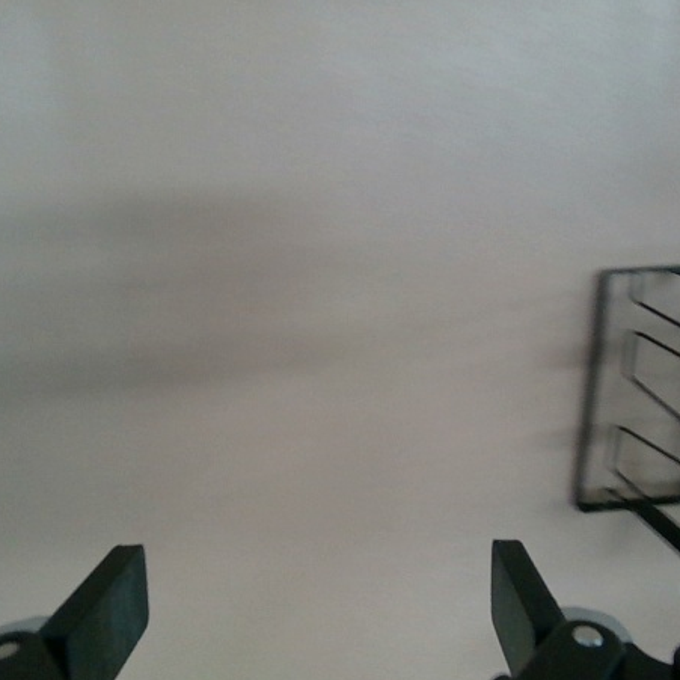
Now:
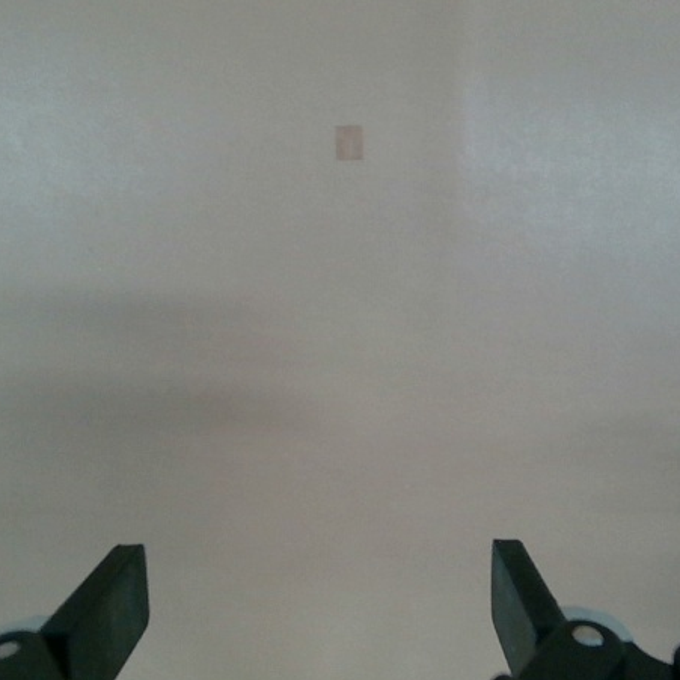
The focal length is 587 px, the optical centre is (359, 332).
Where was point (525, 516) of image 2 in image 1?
[279, 488]
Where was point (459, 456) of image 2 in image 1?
[185, 437]
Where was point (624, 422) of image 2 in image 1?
[369, 372]
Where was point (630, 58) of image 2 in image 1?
out of view
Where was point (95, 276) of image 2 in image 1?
out of view
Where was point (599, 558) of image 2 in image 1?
[371, 517]
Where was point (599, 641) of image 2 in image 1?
on the gripper
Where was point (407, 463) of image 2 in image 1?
[128, 454]
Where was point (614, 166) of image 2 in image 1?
[291, 61]
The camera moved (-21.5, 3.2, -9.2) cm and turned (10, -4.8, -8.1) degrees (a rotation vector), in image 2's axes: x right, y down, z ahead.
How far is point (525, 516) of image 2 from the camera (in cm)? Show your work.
Match in image 1: (279, 488)
Lens distortion: small
Without the rotation = (279, 488) rotated by (-10, 4.8, 8.1) degrees = (295, 591)
Parallax in x = 295 - 525 = -230 px
Pixels from centre = 295 - 359 = -64 px
Depth = (focal length * move right - pixels from centre * move ahead) / parallax = (587 * (-21.5) - (-64) * (-9.2)) / (-230) = (-12620.5 - 588.8) / (-230) = -13209.3 / (-230) = 57.4 cm
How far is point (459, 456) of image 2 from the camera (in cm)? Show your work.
Match in image 1: (185, 437)
Lens distortion: small
Without the rotation = (185, 437) rotated by (-10, 4.8, 8.1) degrees = (210, 520)
Parallax in x = 210 - 459 = -249 px
Pixels from centre = 210 - 359 = -149 px
Depth = (focal length * move right - pixels from centre * move ahead) / parallax = (587 * (-21.5) - (-149) * (-9.2)) / (-249) = (-12620.5 - 1370.8) / (-249) = -13991.3 / (-249) = 56.2 cm
